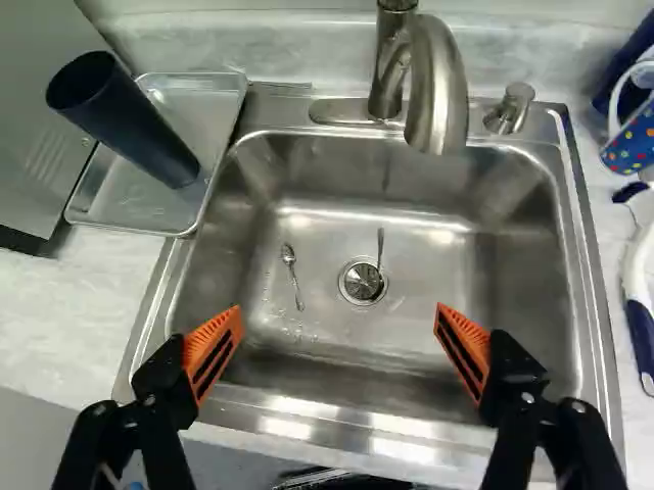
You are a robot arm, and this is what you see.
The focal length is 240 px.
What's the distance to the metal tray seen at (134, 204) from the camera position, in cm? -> 40.4 cm
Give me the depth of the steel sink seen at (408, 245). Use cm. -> 46.7 cm
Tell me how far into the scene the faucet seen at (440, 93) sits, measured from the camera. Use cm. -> 18.2 cm
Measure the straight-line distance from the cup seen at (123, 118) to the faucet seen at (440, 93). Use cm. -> 34.0 cm
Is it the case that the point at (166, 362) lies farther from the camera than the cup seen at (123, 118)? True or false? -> false
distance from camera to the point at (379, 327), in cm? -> 39.1 cm
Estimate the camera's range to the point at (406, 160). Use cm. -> 44.5 cm
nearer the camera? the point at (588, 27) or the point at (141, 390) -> the point at (141, 390)
